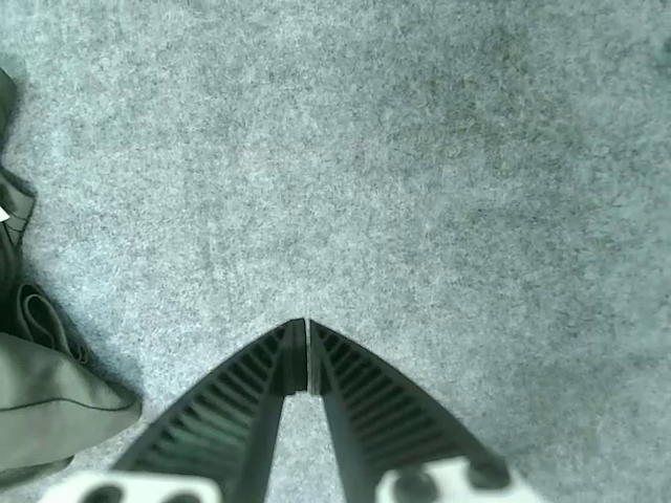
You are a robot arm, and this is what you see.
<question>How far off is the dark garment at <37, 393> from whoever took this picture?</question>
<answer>The distance from the camera to the dark garment at <37, 393> is 22.1 cm.</answer>
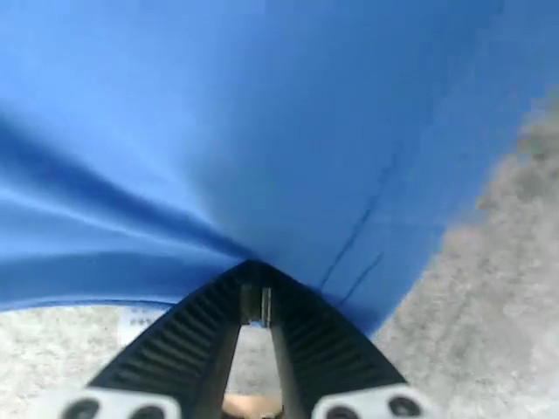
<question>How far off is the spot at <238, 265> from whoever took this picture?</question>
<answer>The distance from the camera to the spot at <238, 265> is 12.5 cm.</answer>
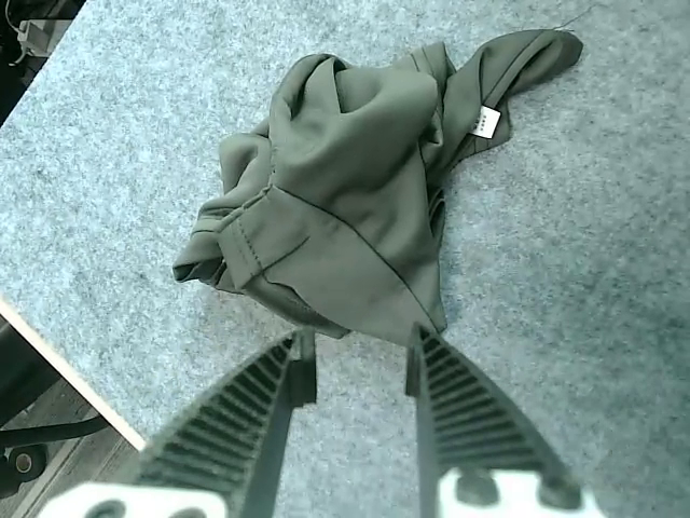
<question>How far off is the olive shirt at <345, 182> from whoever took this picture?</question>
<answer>The distance from the camera to the olive shirt at <345, 182> is 22.8 cm.</answer>
